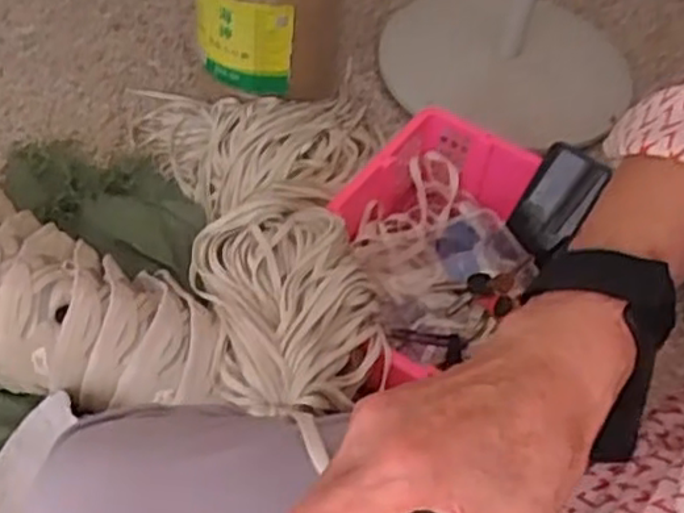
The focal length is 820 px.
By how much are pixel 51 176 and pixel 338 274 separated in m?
0.423

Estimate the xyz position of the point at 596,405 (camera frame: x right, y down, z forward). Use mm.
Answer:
(102, 60, 345)

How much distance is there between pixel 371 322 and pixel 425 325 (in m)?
0.165

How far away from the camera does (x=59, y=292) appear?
2.586 feet

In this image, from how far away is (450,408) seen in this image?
0.327 m

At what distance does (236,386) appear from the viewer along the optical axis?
77.3 cm

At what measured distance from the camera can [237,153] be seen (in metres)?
1.089

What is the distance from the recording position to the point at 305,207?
3.108 feet

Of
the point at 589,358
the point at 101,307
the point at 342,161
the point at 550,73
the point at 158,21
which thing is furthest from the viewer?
the point at 550,73

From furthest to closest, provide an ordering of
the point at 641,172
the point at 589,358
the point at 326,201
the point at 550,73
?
the point at 550,73 > the point at 326,201 > the point at 641,172 > the point at 589,358

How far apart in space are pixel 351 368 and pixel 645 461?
45.6 centimetres

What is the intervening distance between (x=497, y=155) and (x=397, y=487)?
2.814ft

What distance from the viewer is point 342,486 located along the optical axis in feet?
1.031

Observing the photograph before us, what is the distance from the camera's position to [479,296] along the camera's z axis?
1.026m

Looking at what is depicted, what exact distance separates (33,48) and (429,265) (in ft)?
2.231

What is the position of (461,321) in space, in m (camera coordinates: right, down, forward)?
(0.141, 0.078, 1.011)

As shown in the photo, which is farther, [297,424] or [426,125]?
[426,125]

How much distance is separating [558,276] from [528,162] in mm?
765

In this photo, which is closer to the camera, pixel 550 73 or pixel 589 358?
pixel 589 358

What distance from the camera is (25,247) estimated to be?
843 mm

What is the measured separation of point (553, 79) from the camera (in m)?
1.471

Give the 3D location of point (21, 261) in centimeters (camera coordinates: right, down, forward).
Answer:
(-33.0, 0.5, 81.2)

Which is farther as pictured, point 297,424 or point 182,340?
point 182,340
